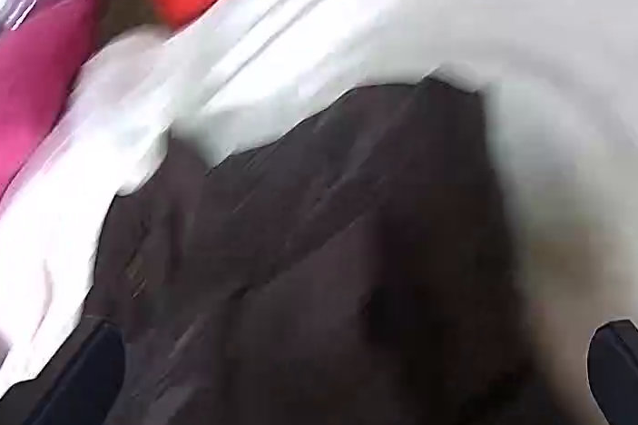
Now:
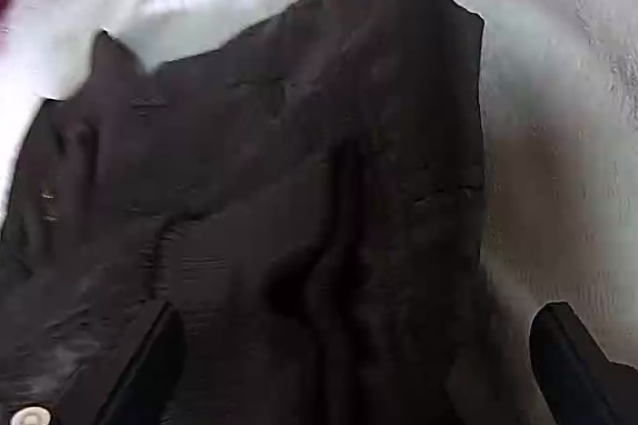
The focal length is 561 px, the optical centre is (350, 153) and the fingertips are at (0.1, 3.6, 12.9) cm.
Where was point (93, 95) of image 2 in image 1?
[169, 185]
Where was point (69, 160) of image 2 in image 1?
[153, 239]
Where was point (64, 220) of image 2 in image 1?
[153, 289]
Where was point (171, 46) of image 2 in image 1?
[236, 139]
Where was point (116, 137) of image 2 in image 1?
[196, 217]
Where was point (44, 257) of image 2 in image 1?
[135, 323]
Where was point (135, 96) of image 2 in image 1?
[209, 183]
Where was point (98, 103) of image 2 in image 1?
[175, 191]
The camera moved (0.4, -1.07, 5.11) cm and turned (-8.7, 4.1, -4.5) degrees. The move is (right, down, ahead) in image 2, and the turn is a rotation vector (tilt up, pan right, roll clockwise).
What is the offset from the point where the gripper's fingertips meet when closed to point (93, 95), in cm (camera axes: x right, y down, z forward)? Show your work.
Match in image 1: (169, 185)
Lens distortion: too large to triangulate
Depth by eye ≈ 32.8 cm
Right of the camera ≈ -16.3 cm
Down from the camera ≈ -3.7 cm
From the fingertips = (right, down, depth) - fingertips = (-16.3, -3.7, 32.8) - (0.1, 3.6, 12.9) = (-16.4, -7.3, 19.9) cm
Between the fingers? no
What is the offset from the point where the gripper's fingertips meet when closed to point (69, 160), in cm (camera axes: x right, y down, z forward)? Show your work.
Match in image 1: (153, 239)
Lens distortion: too large to triangulate
Depth by eye ≈ 30.9 cm
Right of the camera ≈ -17.1 cm
Down from the camera ≈ 0.4 cm
From the fingertips = (right, down, depth) - fingertips = (-17.1, 0.4, 30.9) - (0.1, 3.6, 12.9) = (-17.2, -3.2, 18.0) cm
Between the fingers? no
